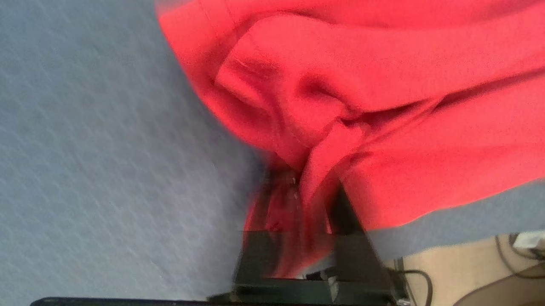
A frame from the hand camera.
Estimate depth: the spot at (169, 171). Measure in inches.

approximately 5.2 inches

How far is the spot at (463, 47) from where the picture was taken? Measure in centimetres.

approximately 11.4 centimetres

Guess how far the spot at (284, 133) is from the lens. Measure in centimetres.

approximately 12.2 centimetres

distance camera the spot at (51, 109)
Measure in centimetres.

approximately 11.7 centimetres

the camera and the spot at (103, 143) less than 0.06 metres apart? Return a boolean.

false

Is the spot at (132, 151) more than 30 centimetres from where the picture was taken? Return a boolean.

false

